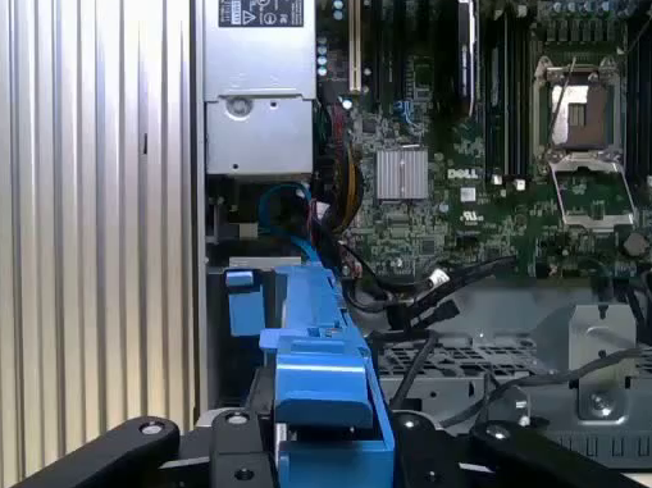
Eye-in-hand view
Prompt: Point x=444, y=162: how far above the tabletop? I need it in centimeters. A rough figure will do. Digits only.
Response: 2

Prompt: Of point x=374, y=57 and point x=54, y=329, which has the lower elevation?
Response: point x=54, y=329

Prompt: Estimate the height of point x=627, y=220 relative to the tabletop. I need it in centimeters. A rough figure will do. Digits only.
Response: 2

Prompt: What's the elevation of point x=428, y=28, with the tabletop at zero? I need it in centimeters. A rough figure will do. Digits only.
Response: 2

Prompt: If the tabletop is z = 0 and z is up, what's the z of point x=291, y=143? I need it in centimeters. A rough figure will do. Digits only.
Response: 17

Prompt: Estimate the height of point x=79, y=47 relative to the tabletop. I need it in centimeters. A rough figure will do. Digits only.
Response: 0

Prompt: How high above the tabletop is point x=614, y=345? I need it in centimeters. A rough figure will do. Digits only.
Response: 10

